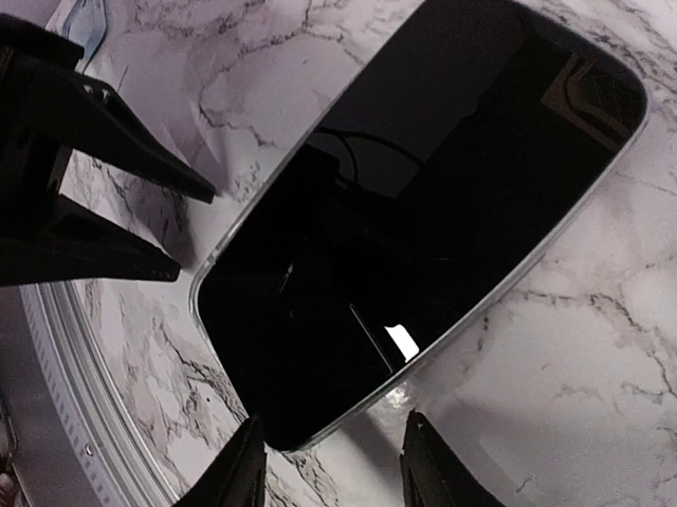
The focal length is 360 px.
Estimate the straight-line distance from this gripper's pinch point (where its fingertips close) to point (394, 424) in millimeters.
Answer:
21

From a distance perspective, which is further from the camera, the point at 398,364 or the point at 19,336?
the point at 19,336

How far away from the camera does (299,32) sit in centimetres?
12.9

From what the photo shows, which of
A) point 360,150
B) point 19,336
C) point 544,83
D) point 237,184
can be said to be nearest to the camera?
point 544,83

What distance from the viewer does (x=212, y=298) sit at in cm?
12.9

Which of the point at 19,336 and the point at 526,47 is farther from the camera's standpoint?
the point at 19,336

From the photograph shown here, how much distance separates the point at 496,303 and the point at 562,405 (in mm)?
36

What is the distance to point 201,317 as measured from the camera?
131mm

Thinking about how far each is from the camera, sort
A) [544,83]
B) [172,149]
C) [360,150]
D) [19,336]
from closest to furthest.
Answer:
[544,83]
[360,150]
[172,149]
[19,336]

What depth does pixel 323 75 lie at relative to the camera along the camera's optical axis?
0.401 feet

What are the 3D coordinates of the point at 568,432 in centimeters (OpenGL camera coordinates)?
(6.7, -5.1, -7.9)

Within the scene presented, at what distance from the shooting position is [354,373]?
0.10 meters

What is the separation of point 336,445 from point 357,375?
0.03m

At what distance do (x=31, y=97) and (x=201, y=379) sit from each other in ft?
0.41

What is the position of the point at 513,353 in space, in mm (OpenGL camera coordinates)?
(51, -28, -89)

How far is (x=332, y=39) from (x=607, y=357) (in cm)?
13.9

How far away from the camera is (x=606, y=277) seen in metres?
0.08

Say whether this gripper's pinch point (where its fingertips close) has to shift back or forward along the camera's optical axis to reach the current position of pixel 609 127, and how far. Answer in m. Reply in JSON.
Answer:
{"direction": "back", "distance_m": 0.020}

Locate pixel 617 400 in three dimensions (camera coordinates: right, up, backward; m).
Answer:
(0.079, -0.041, -0.073)

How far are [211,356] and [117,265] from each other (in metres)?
0.05

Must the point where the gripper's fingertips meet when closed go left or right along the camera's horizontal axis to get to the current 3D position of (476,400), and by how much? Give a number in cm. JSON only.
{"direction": "right", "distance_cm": 4.1}

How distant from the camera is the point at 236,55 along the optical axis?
0.14 m

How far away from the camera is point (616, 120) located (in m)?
0.07

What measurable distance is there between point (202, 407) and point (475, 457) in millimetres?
111

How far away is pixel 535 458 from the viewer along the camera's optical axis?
82mm

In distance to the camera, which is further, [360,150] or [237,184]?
[237,184]

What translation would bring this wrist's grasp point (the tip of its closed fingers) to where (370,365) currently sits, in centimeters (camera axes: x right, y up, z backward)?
(1.1, 1.8, -0.9)
